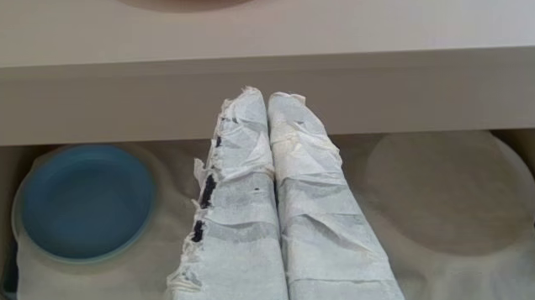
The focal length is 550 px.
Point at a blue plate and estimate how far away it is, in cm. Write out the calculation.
Location: (90, 189)
Endpoints: (21, 203), (153, 203)
Size in pixels = 153 − 21 = 132 px
Physical size ≈ 19.9 cm
Depth = focal length × physical size / size in pixels = 550 × 19.9 / 132 = 82.9 cm
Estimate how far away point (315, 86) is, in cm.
42.2
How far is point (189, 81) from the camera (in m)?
0.417
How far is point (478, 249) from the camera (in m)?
0.748
